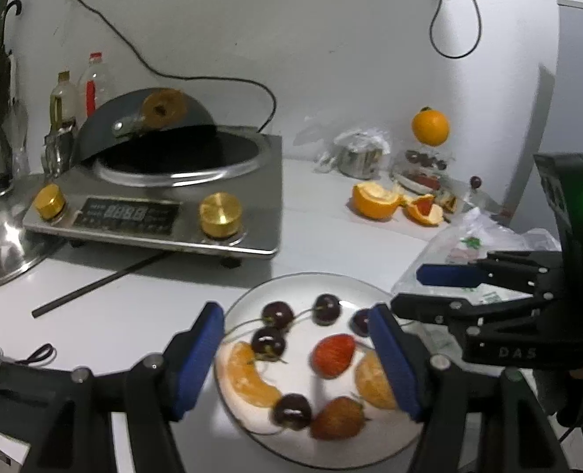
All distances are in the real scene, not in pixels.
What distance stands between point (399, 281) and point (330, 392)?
15.7 centimetres

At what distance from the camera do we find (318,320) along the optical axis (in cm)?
24.1

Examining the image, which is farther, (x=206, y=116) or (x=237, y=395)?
(x=206, y=116)

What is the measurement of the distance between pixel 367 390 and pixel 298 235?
0.25m

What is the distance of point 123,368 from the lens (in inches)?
6.97

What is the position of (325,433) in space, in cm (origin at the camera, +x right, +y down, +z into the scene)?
(2.2, 13.1, 14.4)

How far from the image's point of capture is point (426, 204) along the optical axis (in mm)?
479

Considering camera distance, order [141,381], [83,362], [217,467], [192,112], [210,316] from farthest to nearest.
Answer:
[192,112], [83,362], [217,467], [210,316], [141,381]

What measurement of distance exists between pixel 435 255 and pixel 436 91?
595 mm

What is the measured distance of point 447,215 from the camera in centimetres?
50.6

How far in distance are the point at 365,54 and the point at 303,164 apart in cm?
34.0

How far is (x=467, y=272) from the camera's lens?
17.3cm

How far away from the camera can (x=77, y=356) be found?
16.9 centimetres

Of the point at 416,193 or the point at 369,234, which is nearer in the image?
the point at 369,234

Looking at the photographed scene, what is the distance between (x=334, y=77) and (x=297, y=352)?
24.63 inches

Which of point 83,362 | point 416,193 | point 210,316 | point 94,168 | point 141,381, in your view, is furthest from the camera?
point 416,193

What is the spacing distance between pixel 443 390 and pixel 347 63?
70.3 centimetres

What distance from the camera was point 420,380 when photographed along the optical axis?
0.07 m

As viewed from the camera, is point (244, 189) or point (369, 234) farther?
point (369, 234)

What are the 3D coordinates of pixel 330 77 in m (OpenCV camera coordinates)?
(0.095, -0.394, 0.585)

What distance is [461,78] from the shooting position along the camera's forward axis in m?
0.59

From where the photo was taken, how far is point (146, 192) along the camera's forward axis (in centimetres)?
27.0

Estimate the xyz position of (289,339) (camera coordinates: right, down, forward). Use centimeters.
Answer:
(-0.1, 9.1, 22.8)
